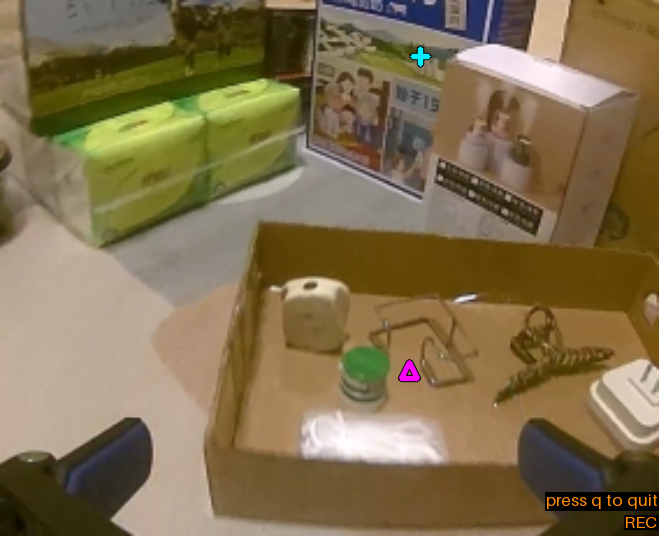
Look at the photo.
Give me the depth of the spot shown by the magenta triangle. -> 38.7 cm
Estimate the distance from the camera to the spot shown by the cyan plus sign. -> 52.9 cm
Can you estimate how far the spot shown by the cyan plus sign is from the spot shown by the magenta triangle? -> 31.7 cm
